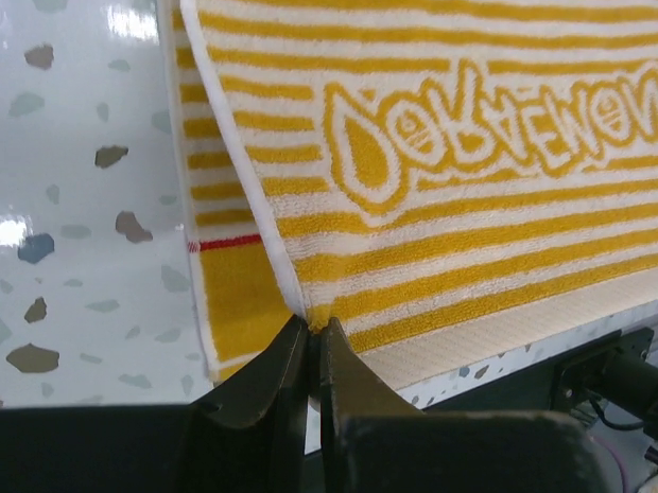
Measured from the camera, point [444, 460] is 3 centimeters away.
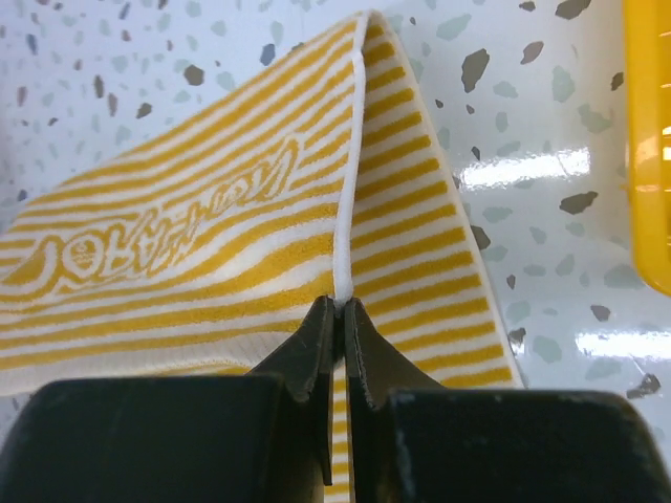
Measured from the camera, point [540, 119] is 24 centimeters away.
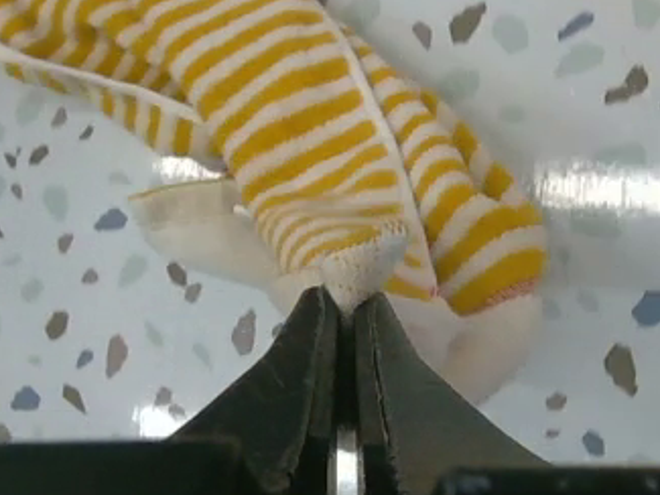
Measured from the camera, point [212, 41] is 35 centimeters away.
